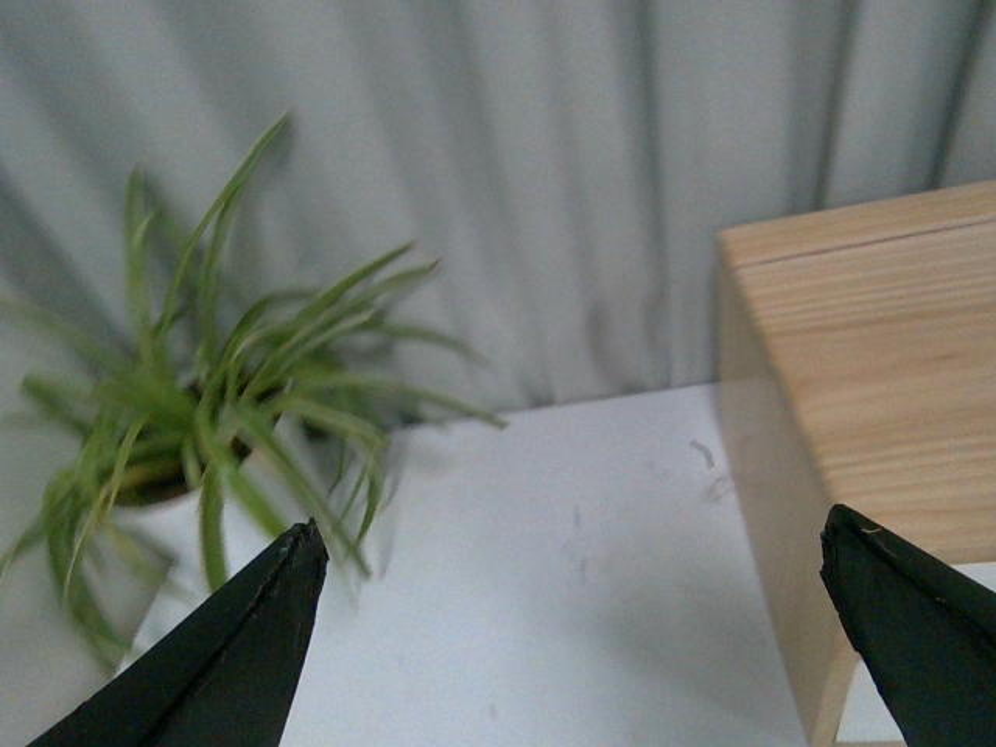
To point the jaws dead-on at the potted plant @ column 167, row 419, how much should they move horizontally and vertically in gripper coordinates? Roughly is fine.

26cm left; 19cm down

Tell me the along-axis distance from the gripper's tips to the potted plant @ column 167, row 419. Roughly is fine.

31cm

